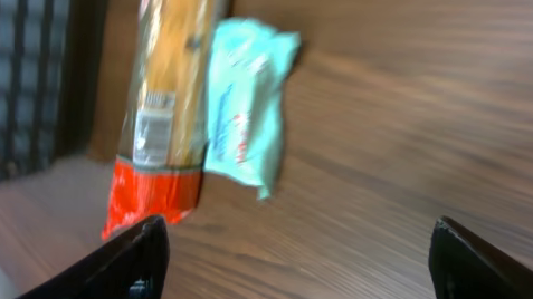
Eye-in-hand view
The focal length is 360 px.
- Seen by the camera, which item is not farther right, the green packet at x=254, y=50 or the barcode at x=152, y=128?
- The barcode.
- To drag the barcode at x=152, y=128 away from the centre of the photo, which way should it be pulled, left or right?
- Left.
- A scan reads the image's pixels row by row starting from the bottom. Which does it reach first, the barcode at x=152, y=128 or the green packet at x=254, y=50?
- The barcode.
